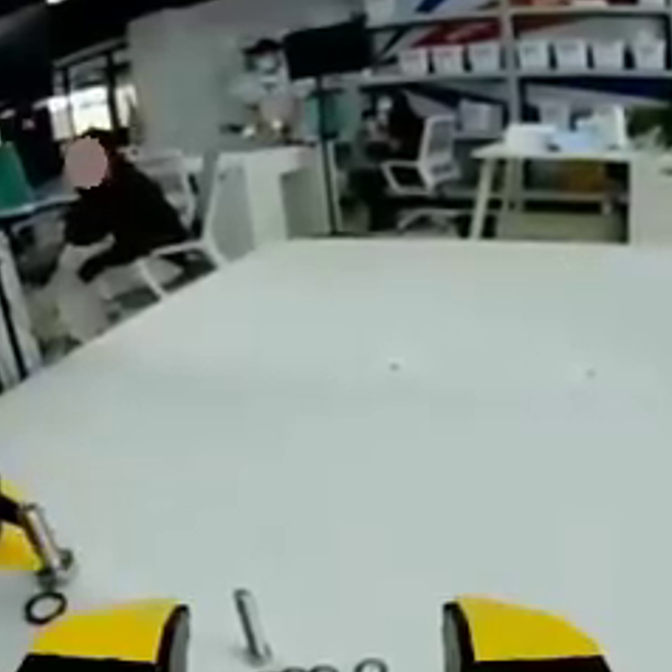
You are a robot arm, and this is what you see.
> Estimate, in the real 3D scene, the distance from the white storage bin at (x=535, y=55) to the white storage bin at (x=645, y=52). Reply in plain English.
The distance separating the white storage bin at (x=535, y=55) and the white storage bin at (x=645, y=52) is roughly 0.998 m.
